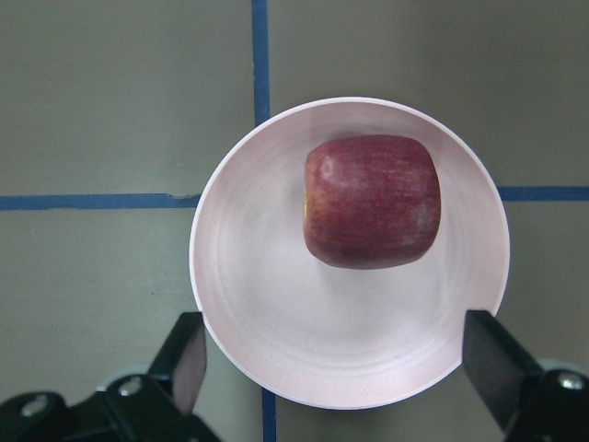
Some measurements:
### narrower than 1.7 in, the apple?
no

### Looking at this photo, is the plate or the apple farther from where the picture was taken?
The plate is farther.

